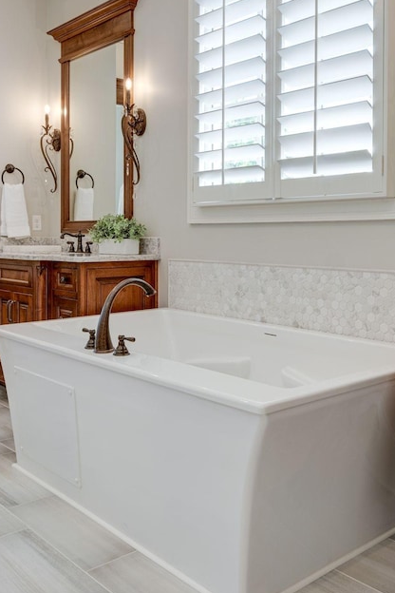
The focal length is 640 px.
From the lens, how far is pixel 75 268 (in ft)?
11.4

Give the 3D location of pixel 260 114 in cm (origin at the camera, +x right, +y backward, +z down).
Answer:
(29, -291, -85)

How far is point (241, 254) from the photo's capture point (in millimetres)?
3186

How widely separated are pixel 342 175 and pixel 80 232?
2257mm

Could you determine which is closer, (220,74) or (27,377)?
(27,377)

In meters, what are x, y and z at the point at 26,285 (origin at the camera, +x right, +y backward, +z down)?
(-1.02, -3.83, -0.07)

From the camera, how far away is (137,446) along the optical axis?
2074 millimetres

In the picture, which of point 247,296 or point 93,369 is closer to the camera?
point 93,369

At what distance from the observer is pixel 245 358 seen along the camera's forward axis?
293 centimetres

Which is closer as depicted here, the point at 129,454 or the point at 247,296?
the point at 129,454

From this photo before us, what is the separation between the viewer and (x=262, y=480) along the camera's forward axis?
1.69 meters

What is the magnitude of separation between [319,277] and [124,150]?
5.63 ft

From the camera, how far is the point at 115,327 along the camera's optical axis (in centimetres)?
312

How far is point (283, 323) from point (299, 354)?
0.30 meters

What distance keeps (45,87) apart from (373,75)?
119 inches

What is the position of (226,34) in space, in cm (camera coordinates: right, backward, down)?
(14, -307, -129)

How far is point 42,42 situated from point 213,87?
2.13m

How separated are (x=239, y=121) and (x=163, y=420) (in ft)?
5.48

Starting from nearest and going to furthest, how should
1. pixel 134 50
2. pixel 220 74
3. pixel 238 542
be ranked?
pixel 238 542
pixel 220 74
pixel 134 50

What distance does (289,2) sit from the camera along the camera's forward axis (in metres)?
2.71

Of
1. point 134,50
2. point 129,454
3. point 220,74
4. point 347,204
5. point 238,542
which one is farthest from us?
point 134,50

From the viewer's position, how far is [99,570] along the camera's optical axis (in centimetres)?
201

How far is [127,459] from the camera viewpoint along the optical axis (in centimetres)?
213
